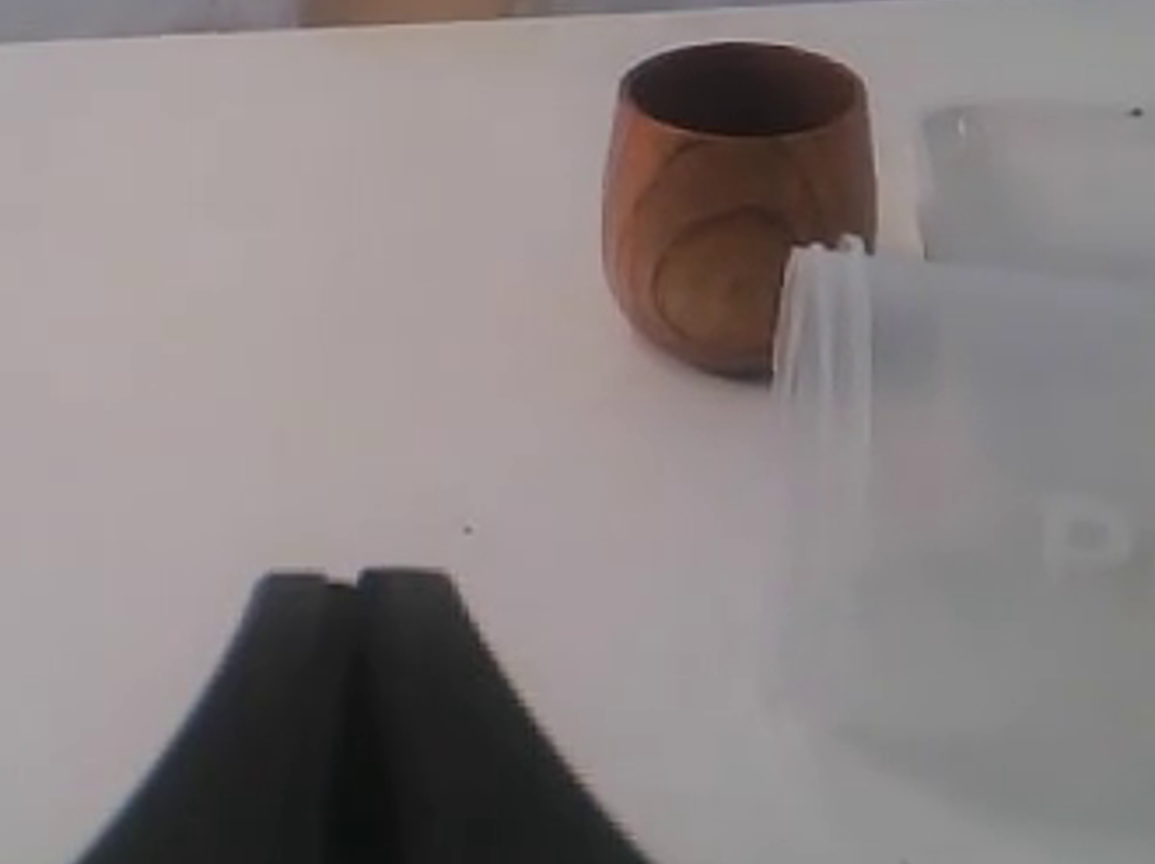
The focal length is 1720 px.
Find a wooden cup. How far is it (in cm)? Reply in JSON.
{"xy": [785, 110], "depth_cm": 42.5}
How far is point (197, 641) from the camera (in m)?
0.339
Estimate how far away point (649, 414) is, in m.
0.399
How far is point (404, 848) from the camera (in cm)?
8.3
